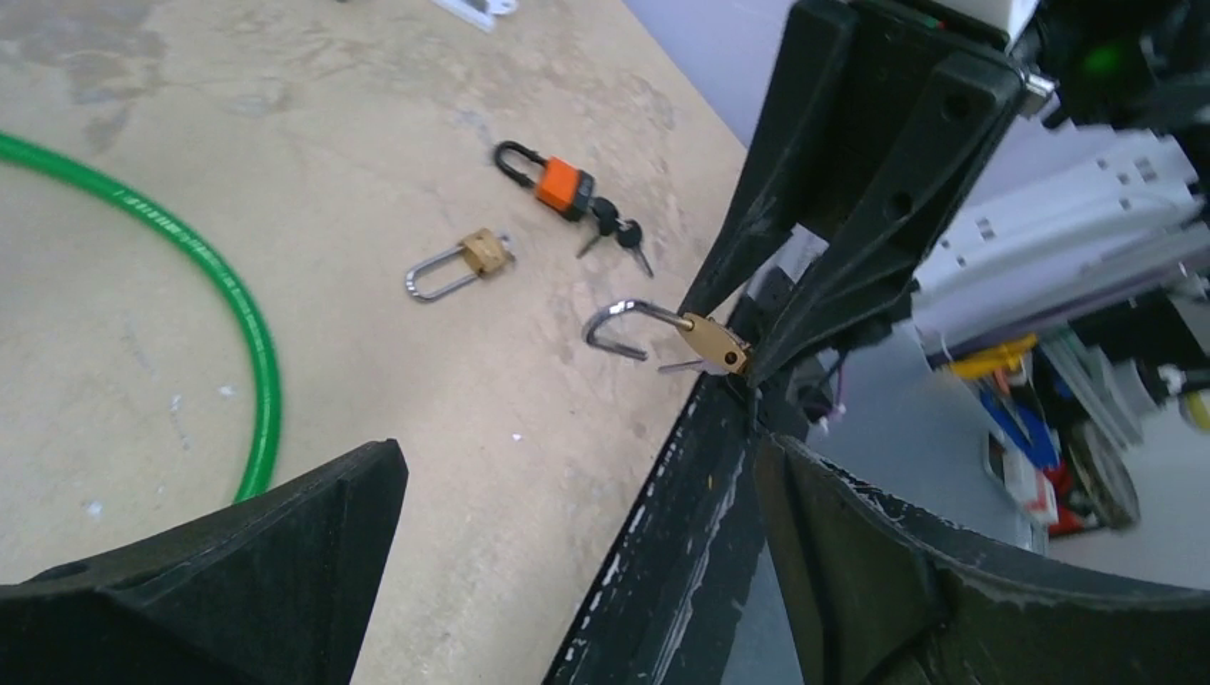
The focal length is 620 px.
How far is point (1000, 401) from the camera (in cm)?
91.1
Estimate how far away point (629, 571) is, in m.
0.41
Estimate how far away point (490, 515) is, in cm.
36.4
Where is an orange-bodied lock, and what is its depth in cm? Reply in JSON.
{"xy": [565, 184], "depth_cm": 49.3}
